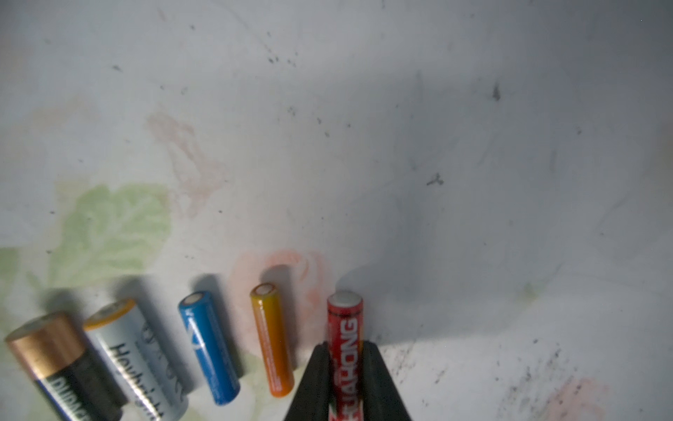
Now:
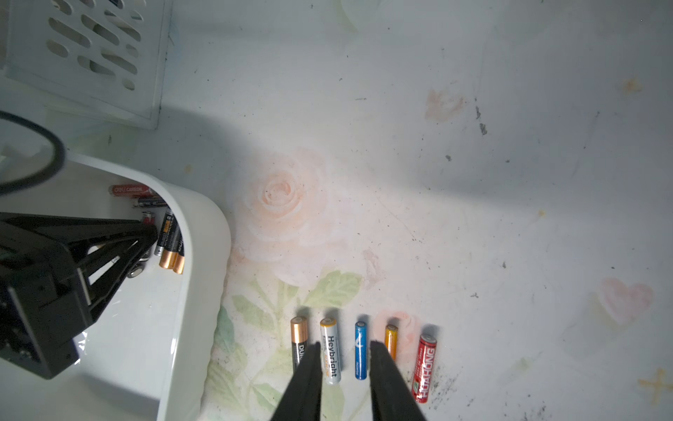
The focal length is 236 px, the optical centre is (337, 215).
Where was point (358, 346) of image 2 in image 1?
[198, 346]
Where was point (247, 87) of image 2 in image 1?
out of view
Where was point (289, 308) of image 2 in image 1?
[19, 302]
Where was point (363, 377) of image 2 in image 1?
[227, 400]
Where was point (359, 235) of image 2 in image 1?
[122, 75]
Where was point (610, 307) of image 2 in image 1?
out of view
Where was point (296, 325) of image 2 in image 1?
[21, 342]
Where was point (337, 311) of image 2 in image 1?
[137, 281]
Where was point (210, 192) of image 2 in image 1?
out of view
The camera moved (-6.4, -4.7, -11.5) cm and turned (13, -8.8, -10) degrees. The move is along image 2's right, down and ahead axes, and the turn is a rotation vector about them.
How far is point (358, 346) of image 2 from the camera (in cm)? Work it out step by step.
Same point in image 1: (198, 346)
Lens distortion: small, but non-square pixels can throw off triangulation
Depth by eye ≈ 19.7 cm
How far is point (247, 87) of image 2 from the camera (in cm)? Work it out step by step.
Same point in image 1: out of view, so can't triangulate
Depth by eye ≈ 20.9 cm
